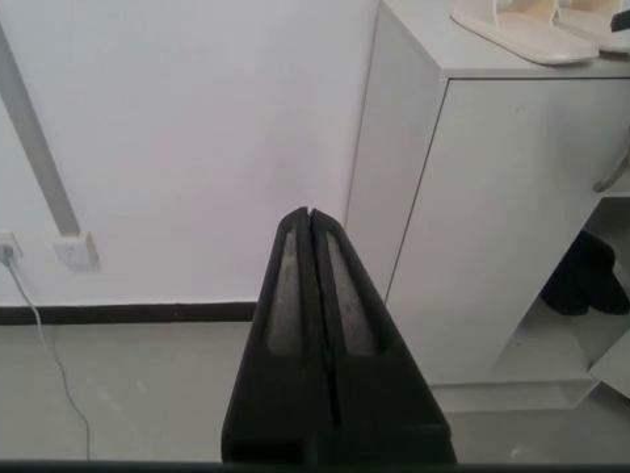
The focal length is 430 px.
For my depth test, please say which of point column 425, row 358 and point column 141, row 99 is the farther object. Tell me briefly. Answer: Looks like point column 425, row 358.
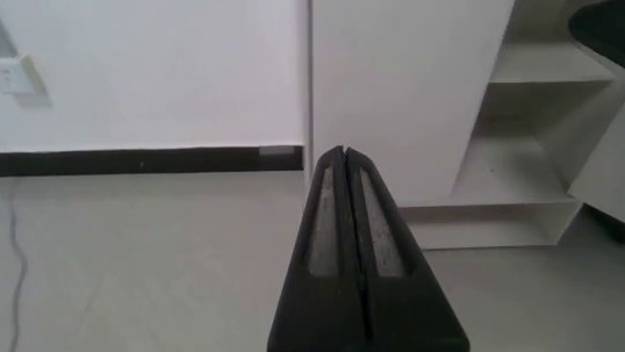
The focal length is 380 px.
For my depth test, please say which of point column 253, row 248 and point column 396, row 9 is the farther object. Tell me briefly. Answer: Looks like point column 253, row 248.
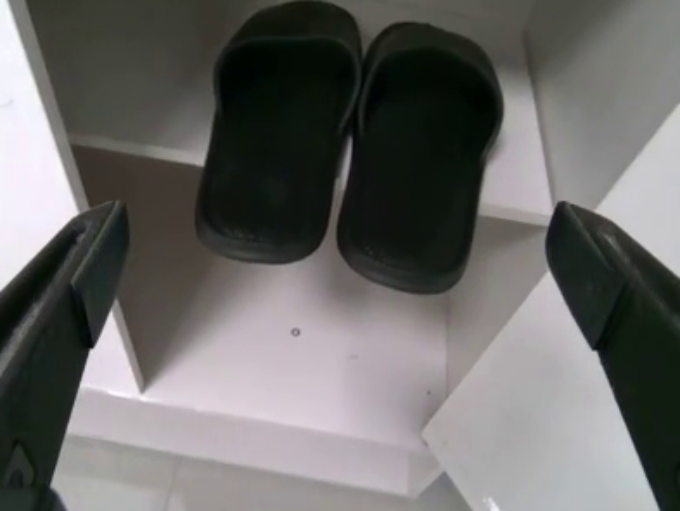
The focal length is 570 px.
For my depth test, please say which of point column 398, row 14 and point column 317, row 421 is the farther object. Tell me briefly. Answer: Looks like point column 317, row 421.
